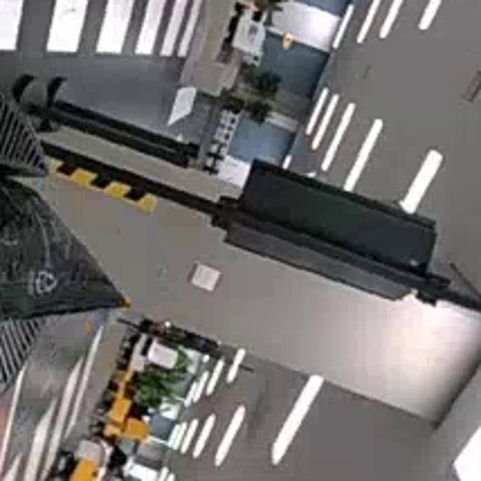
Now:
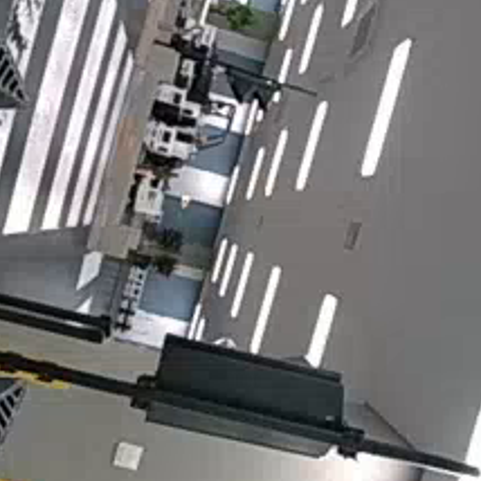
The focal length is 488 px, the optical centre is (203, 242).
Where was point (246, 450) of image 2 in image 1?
[320, 288]
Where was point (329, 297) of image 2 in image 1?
[433, 155]
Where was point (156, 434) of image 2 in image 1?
[233, 259]
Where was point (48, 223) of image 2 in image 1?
[142, 47]
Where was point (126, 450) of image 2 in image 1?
[204, 272]
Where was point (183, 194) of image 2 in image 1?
[286, 32]
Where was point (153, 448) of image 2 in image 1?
[230, 273]
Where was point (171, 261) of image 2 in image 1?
[266, 108]
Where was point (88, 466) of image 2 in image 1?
[169, 281]
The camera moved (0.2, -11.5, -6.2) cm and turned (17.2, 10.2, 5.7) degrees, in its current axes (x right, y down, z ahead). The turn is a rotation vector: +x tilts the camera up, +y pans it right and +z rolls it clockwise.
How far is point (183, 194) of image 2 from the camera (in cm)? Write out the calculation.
In image 1: (286, 32)
Lens distortion: small
Corrected for the turn = (286, 32) rotated by (-17.2, -10.2, -5.7) degrees = (182, 189)
Shift in y = 189 − 194 = -5 px, too small to triangulate
Depth ≈ 1230.6 cm
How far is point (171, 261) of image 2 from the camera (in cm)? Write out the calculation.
In image 1: (266, 108)
Lens distortion: small
Corrected for the turn = (266, 108) rotated by (-17.2, -10.2, -5.7) degrees = (172, 257)
Shift in y = 257 − 261 = -4 px, too small to triangulate
Depth ≈ 1212.7 cm
